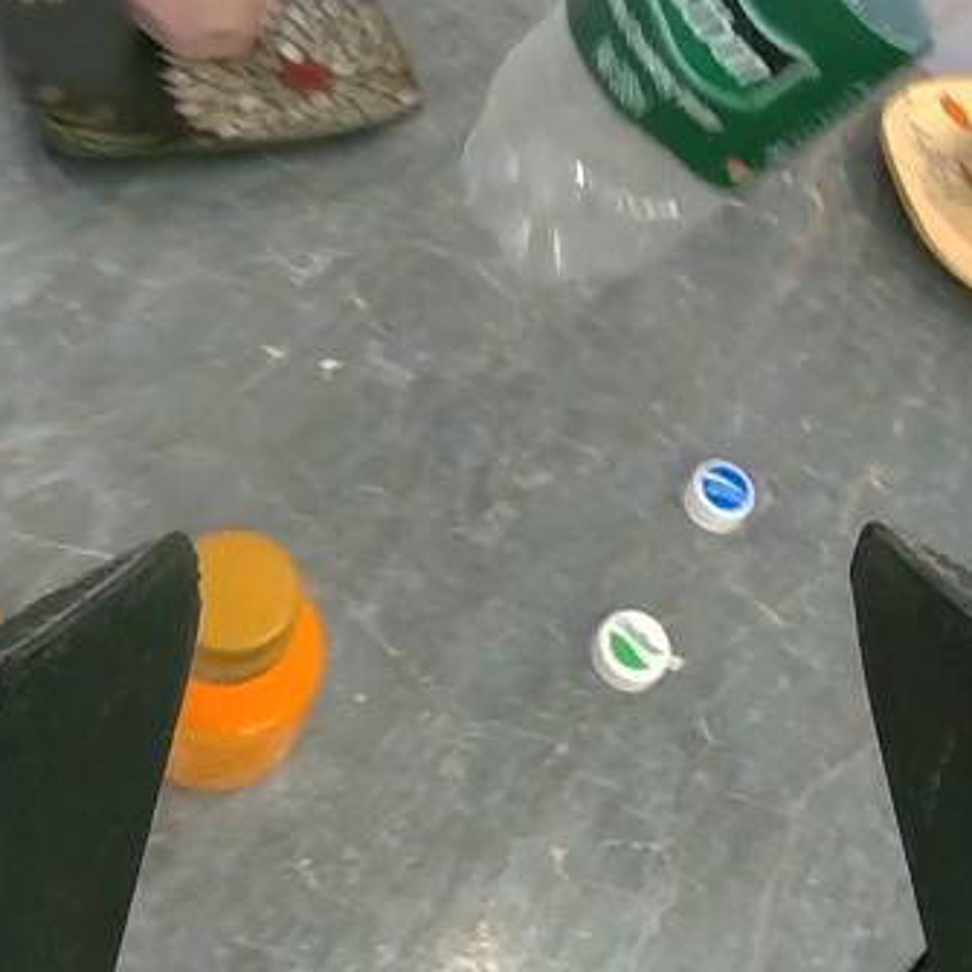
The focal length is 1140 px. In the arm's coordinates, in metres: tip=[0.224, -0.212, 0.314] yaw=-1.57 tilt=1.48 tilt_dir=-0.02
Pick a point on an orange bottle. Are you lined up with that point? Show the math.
Orange bottle: pixel (253, 677)
Spot straight below the gripper: (303, 948)
Gap right in the picture ≈ -0.031 m
Gap up in the picture ≈ 0.060 m
Picture right, in the arm's axes = (cos(yaw), sin(yaw)) = (cos(-1.57), sin(-1.57)) = (0.001, -1.000)
Picture up, in the arm's axes = (-sin(yaw), cos(yaw)) = (1.000, 0.001)
Move = gap right × picture right + gap up × picture up = -0.031 × (0.001, -1.000) + 0.060 × (1.000, 0.001) = (0.060, 0.031) m
Goal = tip + move = (0.224, -0.212) + (0.060, 0.031) = (0.284, -0.181) m
Length of the move = √(0.060² + 0.031²) = 0.068 m
Lined up (within 0.02 m)? 0.068 ≥ 0.02, so no
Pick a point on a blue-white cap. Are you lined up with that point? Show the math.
Blue-white cap: pixel (718, 494)
Spot straight below the gripper: (303, 948)
Gap right in the picture ≈ 0.166 m
Gap up in the picture ≈ 0.199 m
Picture right, in the arm's axes = (cos(yaw), sin(yaw)) = (cos(-1.57), sin(-1.57)) = (0.001, -1.000)
Picture up, in the arm's axes = (-sin(yaw), cos(yaw)) = (1.000, 0.001)
Move = gap right × picture right + gap up × picture up = 0.166 × (0.001, -1.000) + 0.199 × (1.000, 0.001) = (0.199, -0.166) m
Goal = tip + move = (0.224, -0.212) + (0.199, -0.166) = (0.423, -0.378) m
Length of the move = √(0.199² + (-0.166)²) = 0.259 m
Lined up (within 0.02 m)? 0.259 ≥ 0.02, so no
